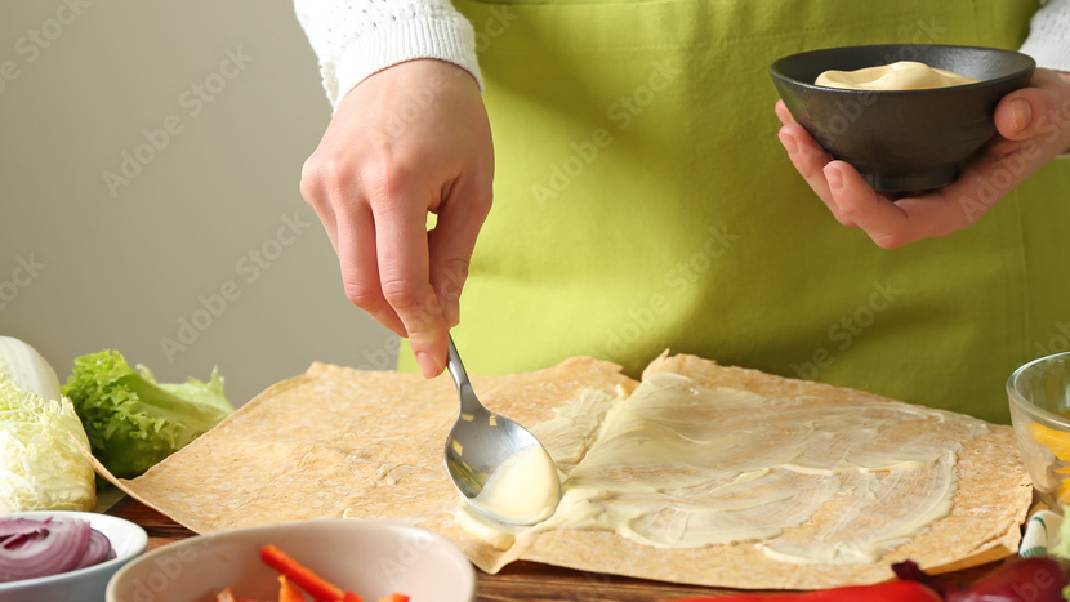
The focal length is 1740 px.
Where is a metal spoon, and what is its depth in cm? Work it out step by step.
Pixel: (486, 447)
Edges: (450, 338), (521, 524)
Apparent span = √((521 - 450)² + (524 - 338)²) = 199 px
Real span ≈ 9.7 cm
Depth = focal length · real span / apparent span = 1740 · 9.7 / 199 = 84.8 cm
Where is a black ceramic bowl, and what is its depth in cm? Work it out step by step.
Pixel: (901, 117)
Edges: (790, 112), (1025, 87)
Apparent span = √((1025 - 790)² + (112 - 87)²) = 236 px
Real span ≈ 11.0 cm
Depth = focal length · real span / apparent span = 1740 · 11.0 / 236 = 81.1 cm
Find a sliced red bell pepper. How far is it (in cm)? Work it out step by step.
Pixel: (301, 575)
Edges: (262, 548), (340, 600)
Apparent span = √((340 - 262)² + (600 - 548)²) = 94 px
Real span ≈ 3.5 cm
Depth = focal length · real span / apparent span = 1740 · 3.5 / 94 = 64.8 cm
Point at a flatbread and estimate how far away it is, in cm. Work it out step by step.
Pixel: (405, 472)
Edges: (121, 485), (1024, 511)
Apparent span = √((1024 - 121)² + (511 - 485)²) = 903 px
Real span ≈ 45.3 cm
Depth = focal length · real span / apparent span = 1740 · 45.3 / 903 = 87.3 cm
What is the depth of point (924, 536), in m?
0.770
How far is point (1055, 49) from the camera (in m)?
0.954
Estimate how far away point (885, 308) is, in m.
0.994
